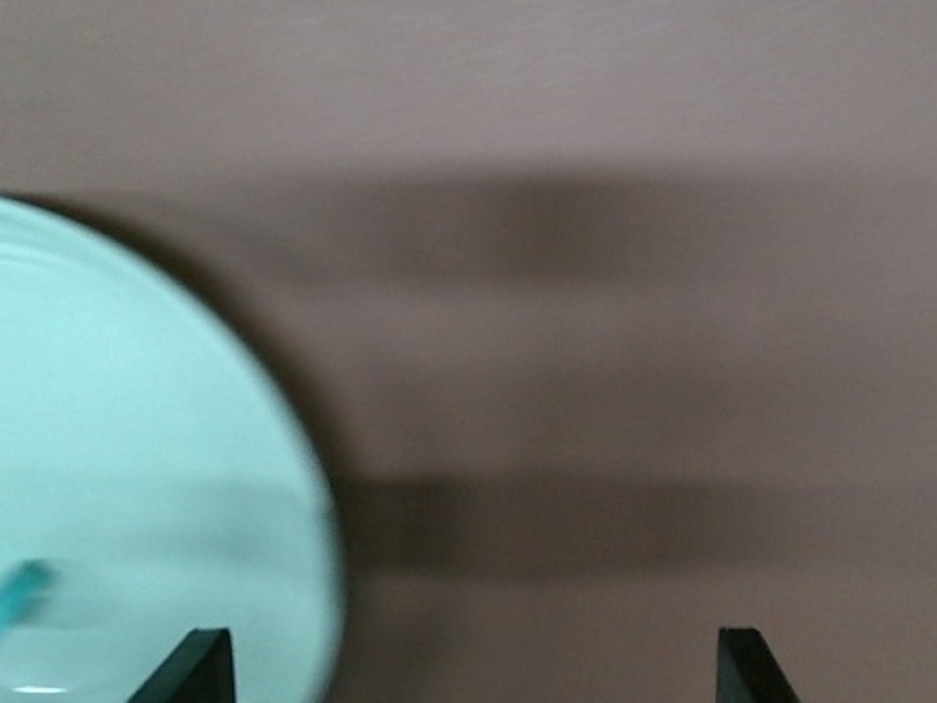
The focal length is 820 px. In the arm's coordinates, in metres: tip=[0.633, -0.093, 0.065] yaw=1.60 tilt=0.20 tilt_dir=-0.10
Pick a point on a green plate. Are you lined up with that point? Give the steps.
Green plate: pixel (104, 457)
Going straight down, the gripper lands at: (500, 481)
Offset right in the image ≈ -0.111 m
Offset up in the image ≈ 0.011 m
Image right, in the arm's axes = (cos(yaw), sin(yaw)) = (cos(1.60), sin(1.60)) = (-0.029, 1.000)
Image up, in the arm's axes = (-sin(yaw), cos(yaw)) = (-1.000, -0.029)
Move = offset right * image right + offset up * image up = -0.111 * (-0.029, 1.000) + 0.011 * (-1.000, -0.029) = (-0.008, -0.111) m
Goal = tip + move = (0.633, -0.093) + (-0.008, -0.111) = (0.625, -0.204) m
Distance to move = sqrt((-0.008)^2 + (-0.111)^2) = 0.111 m
Lined up (within 0.02 m)? 0.111 >= 0.02, so no
